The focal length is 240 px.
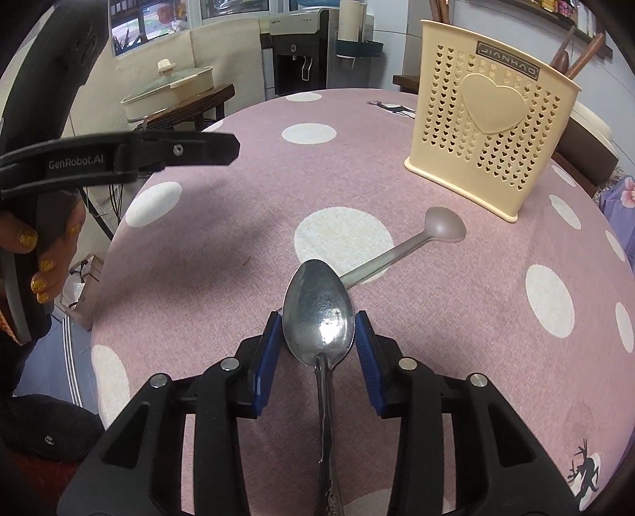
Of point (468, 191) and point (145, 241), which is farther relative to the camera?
point (468, 191)

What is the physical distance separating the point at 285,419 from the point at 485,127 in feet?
0.802

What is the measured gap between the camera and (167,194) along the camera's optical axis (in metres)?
0.209

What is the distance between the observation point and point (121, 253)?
0.531 ft

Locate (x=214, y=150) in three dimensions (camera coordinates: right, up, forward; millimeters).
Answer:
(-54, 56, 111)

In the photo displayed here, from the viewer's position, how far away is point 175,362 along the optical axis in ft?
0.366

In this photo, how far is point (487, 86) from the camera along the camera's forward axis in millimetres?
119

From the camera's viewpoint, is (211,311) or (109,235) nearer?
(211,311)

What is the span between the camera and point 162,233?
17.4 centimetres

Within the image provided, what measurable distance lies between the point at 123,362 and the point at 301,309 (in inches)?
4.82

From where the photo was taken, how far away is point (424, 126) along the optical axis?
18.6 cm

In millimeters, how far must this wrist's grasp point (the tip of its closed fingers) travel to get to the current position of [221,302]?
60

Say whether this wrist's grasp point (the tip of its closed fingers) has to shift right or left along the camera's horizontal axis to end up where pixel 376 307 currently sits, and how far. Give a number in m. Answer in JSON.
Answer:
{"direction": "right", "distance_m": 0.032}

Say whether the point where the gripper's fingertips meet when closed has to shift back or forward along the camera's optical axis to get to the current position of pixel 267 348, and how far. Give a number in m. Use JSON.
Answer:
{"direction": "back", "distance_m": 0.038}

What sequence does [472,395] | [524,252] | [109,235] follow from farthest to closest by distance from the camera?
[109,235], [524,252], [472,395]

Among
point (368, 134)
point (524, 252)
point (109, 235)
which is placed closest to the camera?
point (524, 252)

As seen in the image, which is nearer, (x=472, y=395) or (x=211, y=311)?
(x=472, y=395)

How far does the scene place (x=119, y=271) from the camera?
0.491 ft

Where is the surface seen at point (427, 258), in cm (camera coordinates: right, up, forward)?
(7.5, -0.1, 15.7)

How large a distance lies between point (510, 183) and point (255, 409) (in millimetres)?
245

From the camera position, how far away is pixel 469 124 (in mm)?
154

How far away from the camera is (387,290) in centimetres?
14.2

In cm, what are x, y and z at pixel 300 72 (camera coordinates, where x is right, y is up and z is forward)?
(-7.1, 73.4, 77.2)

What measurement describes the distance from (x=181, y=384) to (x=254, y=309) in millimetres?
69

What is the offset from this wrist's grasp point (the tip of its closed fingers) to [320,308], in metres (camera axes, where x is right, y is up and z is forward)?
(0.000, 0.010, -0.006)

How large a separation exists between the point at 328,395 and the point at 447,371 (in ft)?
0.215
